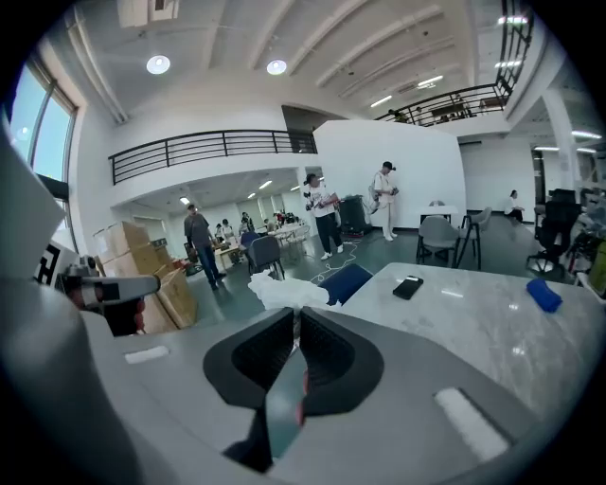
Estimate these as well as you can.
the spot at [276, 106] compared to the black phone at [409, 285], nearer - The black phone at [409, 285]
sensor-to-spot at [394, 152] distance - 2.58 m
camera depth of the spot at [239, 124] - 3.14 m
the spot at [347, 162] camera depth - 3.62 m
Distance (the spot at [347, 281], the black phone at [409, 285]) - 0.25 m
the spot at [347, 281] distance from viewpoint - 0.59 m
